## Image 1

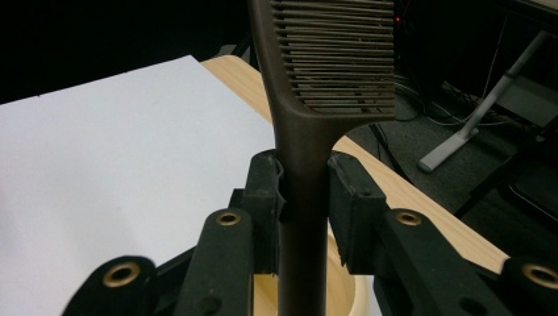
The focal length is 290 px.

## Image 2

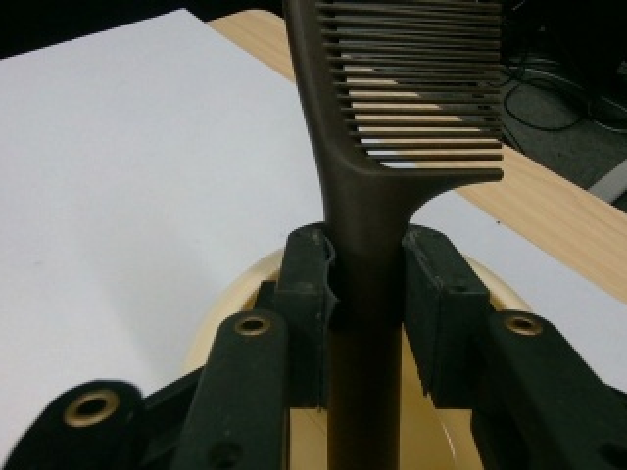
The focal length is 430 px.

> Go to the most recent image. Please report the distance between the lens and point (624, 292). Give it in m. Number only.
0.25
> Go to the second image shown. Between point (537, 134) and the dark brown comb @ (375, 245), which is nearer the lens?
dark brown comb @ (375, 245)
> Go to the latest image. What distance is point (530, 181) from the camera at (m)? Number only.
0.32
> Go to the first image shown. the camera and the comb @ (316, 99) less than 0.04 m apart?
No
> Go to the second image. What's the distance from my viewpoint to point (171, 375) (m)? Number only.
0.20
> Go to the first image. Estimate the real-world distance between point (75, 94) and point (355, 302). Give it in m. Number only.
0.47
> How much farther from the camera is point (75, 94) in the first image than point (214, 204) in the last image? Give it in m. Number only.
0.15
